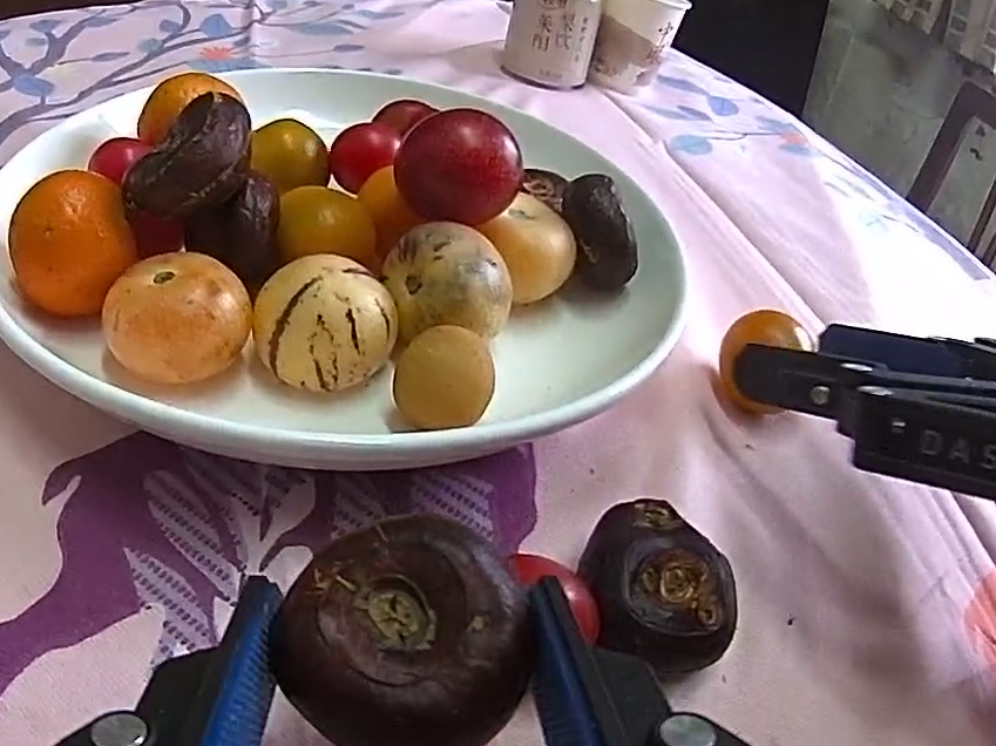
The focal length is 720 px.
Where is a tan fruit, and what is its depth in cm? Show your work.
Location: (324, 311)
Edges: (253, 323), (397, 323)
Size in the image = 397 - 253 = 144 px
Actual size ≈ 3.9 cm
Distance = focal length · actual size / size in the image = 720 · 3.9 / 144 = 19.5 cm
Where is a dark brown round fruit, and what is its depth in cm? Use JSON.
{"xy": [401, 655], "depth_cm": 10.5}
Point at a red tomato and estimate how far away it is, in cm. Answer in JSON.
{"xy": [368, 147], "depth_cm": 25.8}
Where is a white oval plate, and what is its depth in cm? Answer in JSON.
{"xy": [571, 353], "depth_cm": 23.4}
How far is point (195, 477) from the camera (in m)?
0.19
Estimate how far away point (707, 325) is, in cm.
27.6
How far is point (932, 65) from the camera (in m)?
1.09
